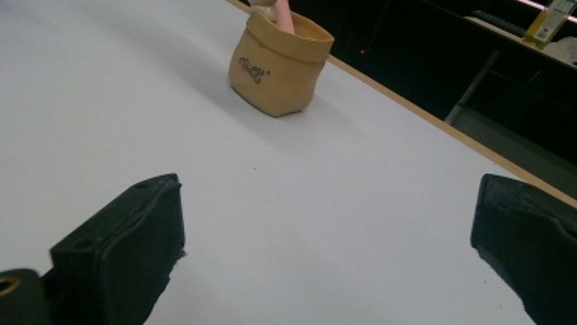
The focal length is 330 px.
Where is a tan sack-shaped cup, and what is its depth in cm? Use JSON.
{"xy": [280, 58], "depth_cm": 27.3}
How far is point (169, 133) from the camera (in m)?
0.238
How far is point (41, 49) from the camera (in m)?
0.268
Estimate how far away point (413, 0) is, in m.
1.039
